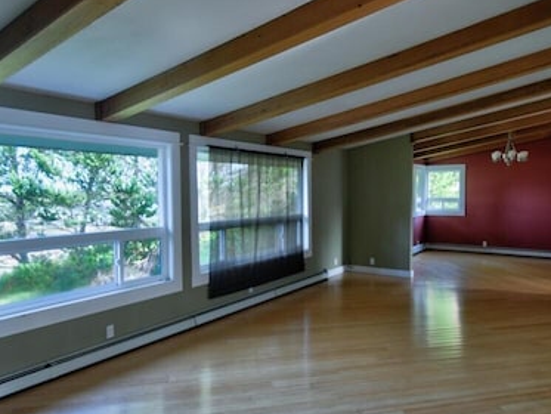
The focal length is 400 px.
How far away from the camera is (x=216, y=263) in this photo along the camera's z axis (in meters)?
4.65

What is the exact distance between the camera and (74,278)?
11.9 ft

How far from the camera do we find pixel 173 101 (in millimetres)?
3703

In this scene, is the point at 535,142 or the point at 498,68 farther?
the point at 535,142

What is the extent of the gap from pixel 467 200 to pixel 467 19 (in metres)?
7.21

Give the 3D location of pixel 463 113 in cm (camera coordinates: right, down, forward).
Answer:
(247, -124, 495)

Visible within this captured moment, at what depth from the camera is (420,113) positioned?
5264 millimetres

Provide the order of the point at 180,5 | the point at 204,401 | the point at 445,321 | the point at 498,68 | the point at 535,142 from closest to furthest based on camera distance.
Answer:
1. the point at 180,5
2. the point at 204,401
3. the point at 498,68
4. the point at 445,321
5. the point at 535,142

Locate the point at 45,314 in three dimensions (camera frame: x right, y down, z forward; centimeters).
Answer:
(-172, 80, 331)

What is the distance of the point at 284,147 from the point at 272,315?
7.58ft

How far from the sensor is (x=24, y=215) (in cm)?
326

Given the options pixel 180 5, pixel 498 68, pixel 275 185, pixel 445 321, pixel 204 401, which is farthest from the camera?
pixel 275 185

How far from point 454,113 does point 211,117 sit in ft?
10.2

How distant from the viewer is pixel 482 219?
28.7 feet

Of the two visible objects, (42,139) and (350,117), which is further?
(350,117)

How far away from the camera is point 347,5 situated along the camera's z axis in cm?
199

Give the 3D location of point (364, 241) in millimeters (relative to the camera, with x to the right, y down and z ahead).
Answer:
(1602, 602, 7008)

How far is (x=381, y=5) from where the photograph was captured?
1.93 metres

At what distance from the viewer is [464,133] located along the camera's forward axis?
6.94 m

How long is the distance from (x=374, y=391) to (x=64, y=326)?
246 centimetres

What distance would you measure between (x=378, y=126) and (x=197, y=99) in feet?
9.97

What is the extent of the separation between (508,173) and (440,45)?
6.80 m

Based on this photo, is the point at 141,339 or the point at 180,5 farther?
the point at 141,339
